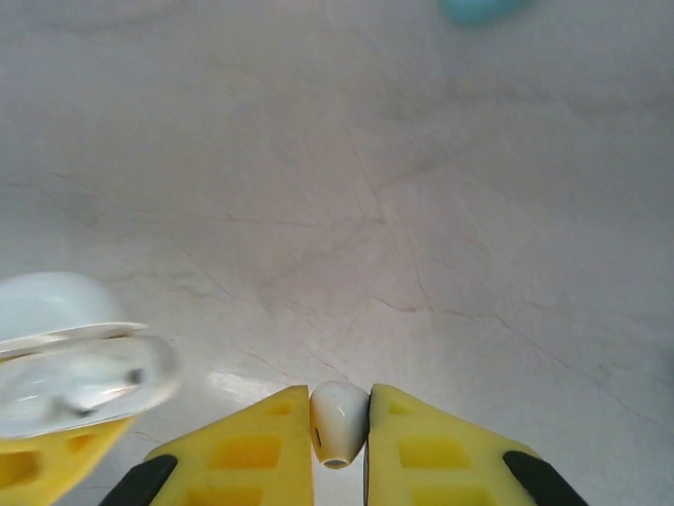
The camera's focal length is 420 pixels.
Need depth of the white earbud at (339, 421) from the camera. Answer: approx. 8.1 centimetres
Need depth of the surface at (583, 244) from the camera. Answer: approx. 21.5 centimetres
Need depth of the surface at (110, 355) from the camera. Answer: approx. 10.3 centimetres
Need depth of the surface at (467, 161) from the camera. Answer: approx. 23.1 centimetres
Need depth of the surface at (650, 54) from the camera. Answer: approx. 20.8 centimetres
